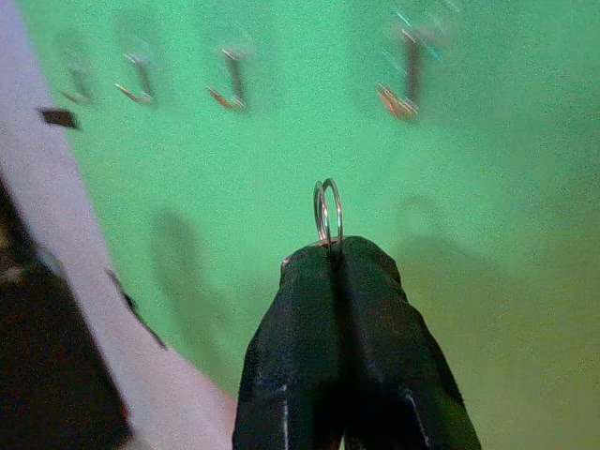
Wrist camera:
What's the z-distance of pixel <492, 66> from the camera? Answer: Approximately 97mm.
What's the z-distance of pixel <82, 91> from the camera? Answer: Approximately 282mm.
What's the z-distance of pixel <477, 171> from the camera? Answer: Approximately 109mm.
